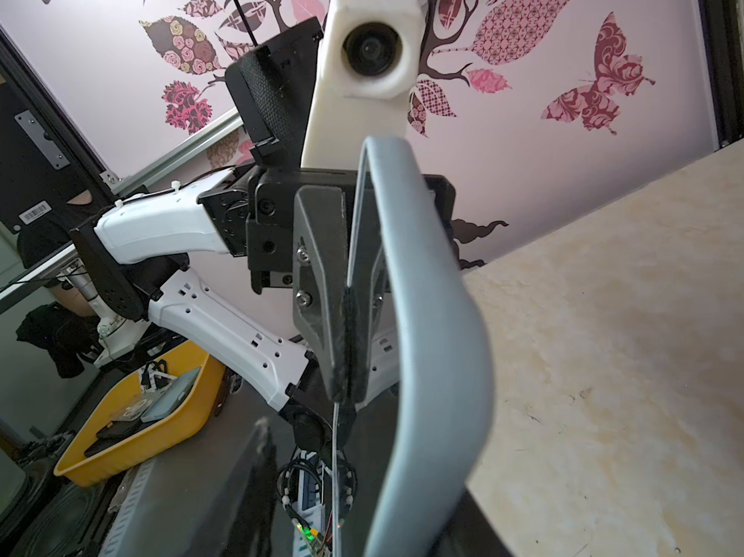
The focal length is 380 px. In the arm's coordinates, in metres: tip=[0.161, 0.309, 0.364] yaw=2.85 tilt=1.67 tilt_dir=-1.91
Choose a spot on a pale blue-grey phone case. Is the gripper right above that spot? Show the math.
Pale blue-grey phone case: at (432, 340)
Where the gripper would land: below the image
Gap right in the image ≈ 0.033 m
Gap up in the image ≈ -0.031 m (as if seen from straight overhead; perspective puts the point's pixel above the landing spot)
Image right, in the arm's axes = (cos(yaw), sin(yaw)) = (cos(2.85), sin(2.85)) = (-0.958, 0.287)
Image up, in the arm's axes = (-sin(yaw), cos(yaw)) = (-0.287, -0.958)
Move = gap right × image right + gap up × image up = 0.033 × (-0.958, 0.287) + (-0.031) × (-0.287, -0.958) = (-0.023, 0.039) m
Target = tip + move = (0.161, 0.309) + (-0.023, 0.039) = (0.138, 0.348) m
Length of the move = √((-0.023)² + 0.039²) = 0.045 m
Lined up (within 0.02 m)? 0.045 ≥ 0.02, so no
